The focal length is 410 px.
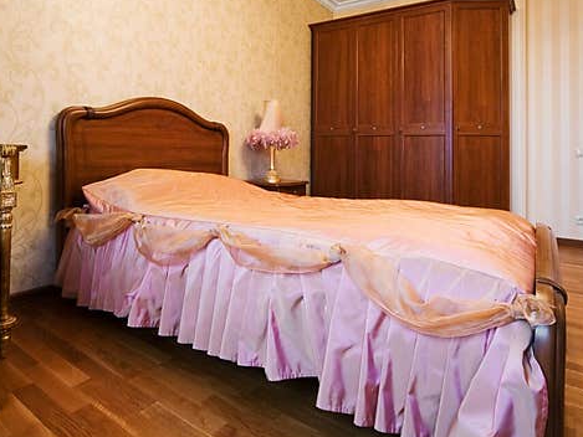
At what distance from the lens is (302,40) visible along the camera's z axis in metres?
4.42

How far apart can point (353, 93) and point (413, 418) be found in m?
3.74

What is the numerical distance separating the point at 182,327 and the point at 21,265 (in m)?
1.11

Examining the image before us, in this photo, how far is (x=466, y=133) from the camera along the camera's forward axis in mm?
3915

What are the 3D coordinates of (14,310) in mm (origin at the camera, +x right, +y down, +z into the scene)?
(-1434, 471, 1967)

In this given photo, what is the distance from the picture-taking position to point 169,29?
277cm

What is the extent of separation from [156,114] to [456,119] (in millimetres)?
2749

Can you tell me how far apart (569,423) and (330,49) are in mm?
3988

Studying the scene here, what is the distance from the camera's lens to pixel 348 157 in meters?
4.44

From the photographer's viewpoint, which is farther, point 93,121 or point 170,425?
point 93,121

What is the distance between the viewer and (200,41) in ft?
10.1

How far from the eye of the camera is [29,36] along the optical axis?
6.40 ft

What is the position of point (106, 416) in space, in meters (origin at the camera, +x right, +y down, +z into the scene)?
(-0.60, 0.63, 1.26)

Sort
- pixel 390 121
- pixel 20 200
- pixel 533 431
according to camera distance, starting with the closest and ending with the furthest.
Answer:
1. pixel 533 431
2. pixel 20 200
3. pixel 390 121

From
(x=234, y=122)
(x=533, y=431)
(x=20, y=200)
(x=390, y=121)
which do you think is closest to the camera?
(x=533, y=431)

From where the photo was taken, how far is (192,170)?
2.91 metres

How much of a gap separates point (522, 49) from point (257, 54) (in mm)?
2663

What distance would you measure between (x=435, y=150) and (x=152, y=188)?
2.85 metres

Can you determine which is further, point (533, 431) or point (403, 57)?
point (403, 57)

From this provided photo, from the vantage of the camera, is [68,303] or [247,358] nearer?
[247,358]

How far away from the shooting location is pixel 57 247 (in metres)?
2.20

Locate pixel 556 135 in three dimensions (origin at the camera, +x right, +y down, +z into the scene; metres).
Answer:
(2.55, -0.83, 4.27)

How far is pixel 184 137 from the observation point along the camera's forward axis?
112 inches
